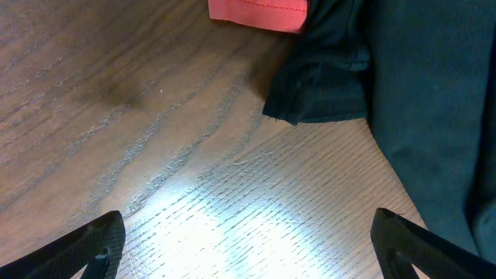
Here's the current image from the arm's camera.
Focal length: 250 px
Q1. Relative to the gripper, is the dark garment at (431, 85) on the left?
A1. No.

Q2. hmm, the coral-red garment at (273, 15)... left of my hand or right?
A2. Right.

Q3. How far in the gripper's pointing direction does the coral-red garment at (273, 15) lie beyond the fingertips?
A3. Roughly 8.5 cm.

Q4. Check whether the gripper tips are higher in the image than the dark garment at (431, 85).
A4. No.

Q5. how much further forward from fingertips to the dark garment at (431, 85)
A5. Roughly 8.6 cm.

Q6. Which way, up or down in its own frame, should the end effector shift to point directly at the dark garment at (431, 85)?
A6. Up.

